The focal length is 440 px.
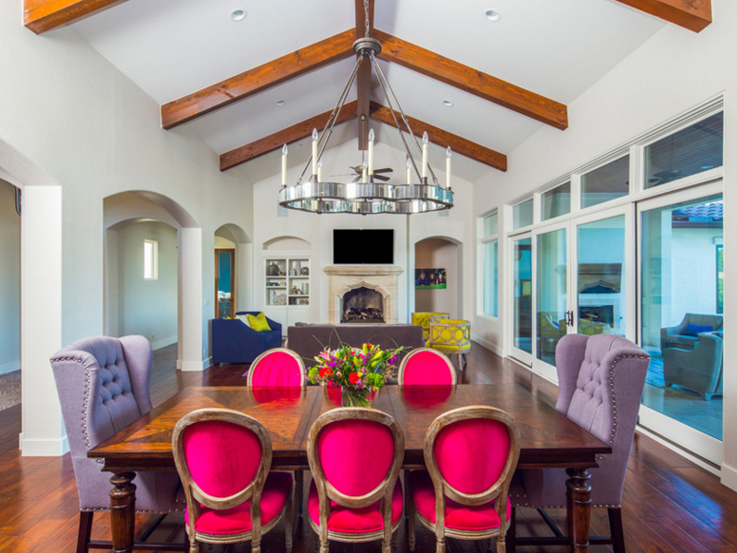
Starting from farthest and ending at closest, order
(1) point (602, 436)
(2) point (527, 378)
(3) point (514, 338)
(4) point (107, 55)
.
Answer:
(3) point (514, 338) → (2) point (527, 378) → (4) point (107, 55) → (1) point (602, 436)

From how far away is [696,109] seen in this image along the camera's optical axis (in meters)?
3.15

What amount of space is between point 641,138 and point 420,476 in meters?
3.44

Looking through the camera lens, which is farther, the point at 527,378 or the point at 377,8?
the point at 527,378

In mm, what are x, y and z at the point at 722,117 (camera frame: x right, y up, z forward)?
(2443, 1097, 3050)

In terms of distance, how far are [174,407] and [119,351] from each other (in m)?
0.48

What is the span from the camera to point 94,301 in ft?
13.0

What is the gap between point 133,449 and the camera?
5.81ft

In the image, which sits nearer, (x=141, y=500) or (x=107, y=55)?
(x=141, y=500)

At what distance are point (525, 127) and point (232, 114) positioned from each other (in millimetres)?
4067

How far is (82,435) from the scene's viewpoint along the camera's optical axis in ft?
6.64

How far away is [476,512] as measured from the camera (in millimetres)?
1777

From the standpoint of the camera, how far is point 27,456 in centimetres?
342

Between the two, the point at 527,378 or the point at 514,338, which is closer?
the point at 527,378

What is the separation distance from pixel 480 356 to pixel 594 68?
4.73 meters

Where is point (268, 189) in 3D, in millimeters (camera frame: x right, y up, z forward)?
(-2161, 1872, 9557)

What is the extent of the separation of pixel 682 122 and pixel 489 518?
3.28m

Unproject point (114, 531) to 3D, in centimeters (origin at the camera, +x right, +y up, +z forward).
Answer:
(-108, -108, 188)

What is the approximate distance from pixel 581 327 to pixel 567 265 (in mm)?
789

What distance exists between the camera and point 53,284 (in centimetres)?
349

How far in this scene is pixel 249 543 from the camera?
2.39m

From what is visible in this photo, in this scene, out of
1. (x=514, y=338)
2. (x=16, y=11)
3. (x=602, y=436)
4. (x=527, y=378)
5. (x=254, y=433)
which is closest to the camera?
(x=254, y=433)

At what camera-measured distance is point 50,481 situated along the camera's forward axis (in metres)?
2.99
